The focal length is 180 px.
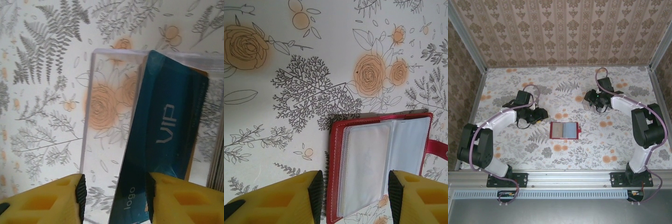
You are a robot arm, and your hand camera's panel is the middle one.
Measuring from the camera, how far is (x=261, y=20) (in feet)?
0.39

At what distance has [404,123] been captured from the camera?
20.3 centimetres

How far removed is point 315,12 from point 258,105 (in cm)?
7.9

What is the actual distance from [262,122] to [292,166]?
1.76 inches

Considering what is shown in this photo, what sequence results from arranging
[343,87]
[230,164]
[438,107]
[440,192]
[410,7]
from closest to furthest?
[440,192], [230,164], [343,87], [410,7], [438,107]

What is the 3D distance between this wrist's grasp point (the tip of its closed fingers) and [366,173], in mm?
100

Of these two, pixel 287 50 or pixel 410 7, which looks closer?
pixel 287 50

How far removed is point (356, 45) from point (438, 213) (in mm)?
140

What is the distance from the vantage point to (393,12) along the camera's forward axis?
173 millimetres

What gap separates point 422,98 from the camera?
0.23m

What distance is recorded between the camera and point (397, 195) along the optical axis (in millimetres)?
75

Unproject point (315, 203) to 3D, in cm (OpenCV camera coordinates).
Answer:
(-0.9, 4.0, 8.0)

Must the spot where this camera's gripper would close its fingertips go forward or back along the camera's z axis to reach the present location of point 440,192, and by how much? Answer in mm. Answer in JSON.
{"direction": "back", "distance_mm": 28}

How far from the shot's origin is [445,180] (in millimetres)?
322

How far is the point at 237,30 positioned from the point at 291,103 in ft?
0.19

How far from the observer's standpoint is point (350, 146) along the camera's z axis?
167 mm

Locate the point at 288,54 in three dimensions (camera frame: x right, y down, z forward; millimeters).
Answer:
(-33, -41, 132)

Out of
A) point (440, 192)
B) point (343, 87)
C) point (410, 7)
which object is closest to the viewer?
point (440, 192)

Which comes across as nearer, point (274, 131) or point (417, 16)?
point (274, 131)

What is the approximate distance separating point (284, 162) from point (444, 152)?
20.5cm

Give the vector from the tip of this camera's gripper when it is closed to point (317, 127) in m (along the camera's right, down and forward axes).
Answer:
(-0.026, -0.021, 0.063)

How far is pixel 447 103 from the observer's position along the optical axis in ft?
0.87

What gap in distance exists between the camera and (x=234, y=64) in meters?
0.12

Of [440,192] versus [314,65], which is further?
[314,65]

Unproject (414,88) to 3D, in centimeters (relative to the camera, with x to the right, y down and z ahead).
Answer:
(9.6, -2.9, 21.5)

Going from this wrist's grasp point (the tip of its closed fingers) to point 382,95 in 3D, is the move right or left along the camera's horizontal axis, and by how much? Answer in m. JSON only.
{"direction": "right", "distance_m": 0.039}

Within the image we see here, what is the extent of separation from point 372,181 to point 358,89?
0.10 meters
